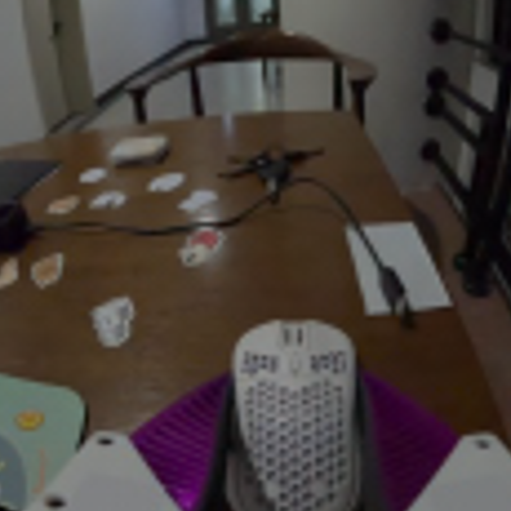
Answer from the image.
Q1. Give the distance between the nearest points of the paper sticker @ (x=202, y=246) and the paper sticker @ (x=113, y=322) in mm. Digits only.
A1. 54

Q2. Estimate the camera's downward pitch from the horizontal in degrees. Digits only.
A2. 38

